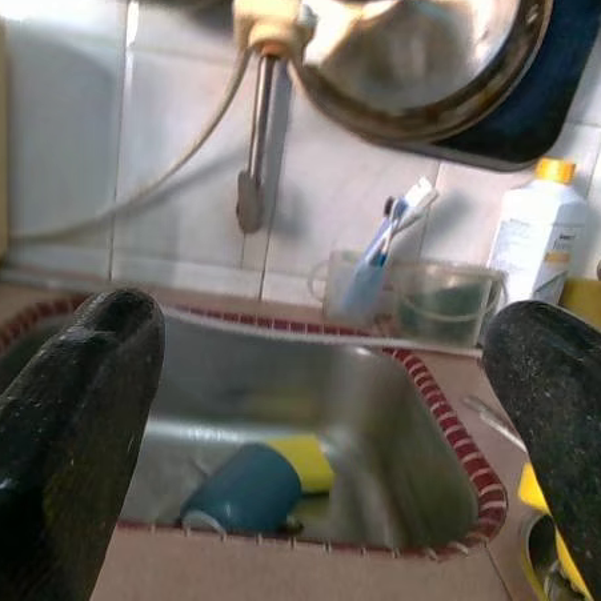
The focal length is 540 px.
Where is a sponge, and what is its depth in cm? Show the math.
Position in the image: (303, 453)
Endpoints: (288, 437), (329, 489)
Size in the image = √((329 − 288)² + (489 − 437)²) = 66 px
Real size ≈ 7.8 cm
Distance = focal length × real size ÷ size in the image = 540 × 7.8 ÷ 66 = 63.8 cm
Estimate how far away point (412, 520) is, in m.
0.485
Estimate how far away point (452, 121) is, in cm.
58.8
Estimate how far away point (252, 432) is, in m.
0.646
